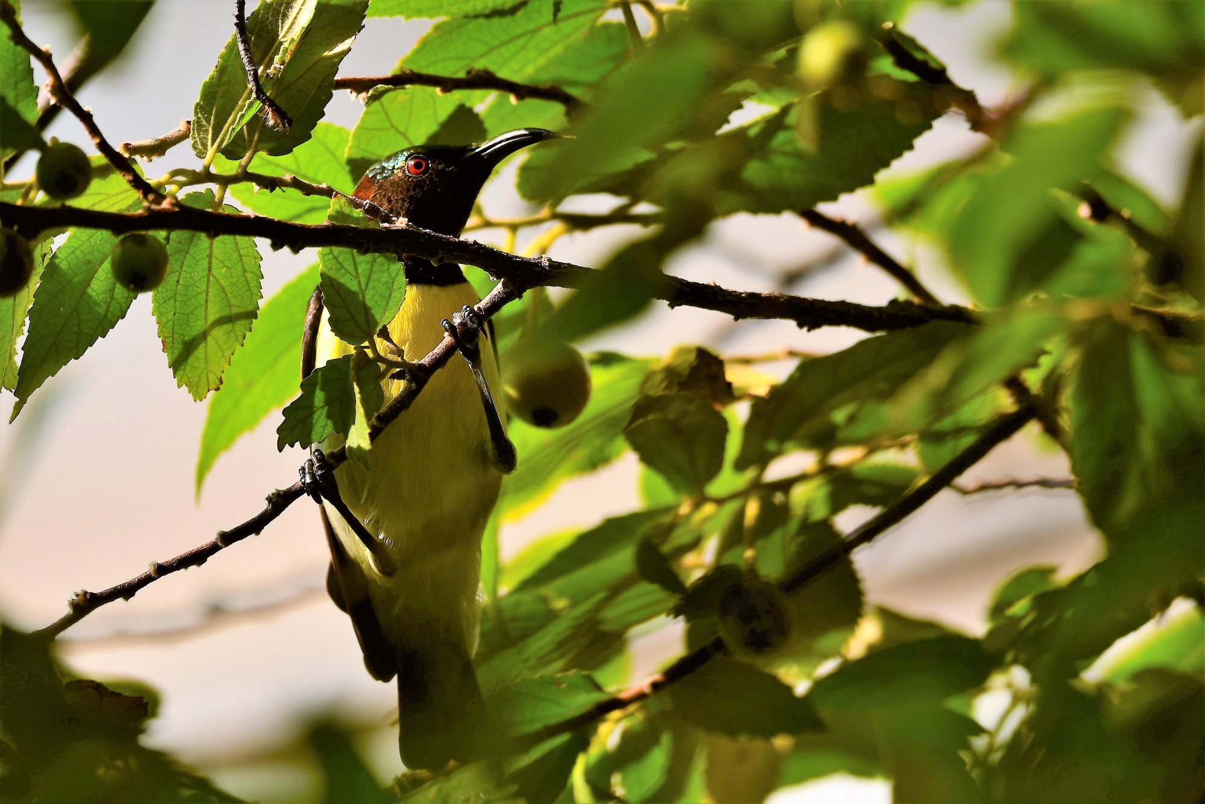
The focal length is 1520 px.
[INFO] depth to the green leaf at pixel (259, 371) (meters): 0.23
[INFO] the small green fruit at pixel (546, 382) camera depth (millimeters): 204
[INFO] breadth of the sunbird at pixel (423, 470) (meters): 0.03
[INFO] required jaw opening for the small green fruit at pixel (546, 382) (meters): 0.01
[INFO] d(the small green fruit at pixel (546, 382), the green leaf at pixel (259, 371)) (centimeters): 5
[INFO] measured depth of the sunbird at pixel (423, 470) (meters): 0.25
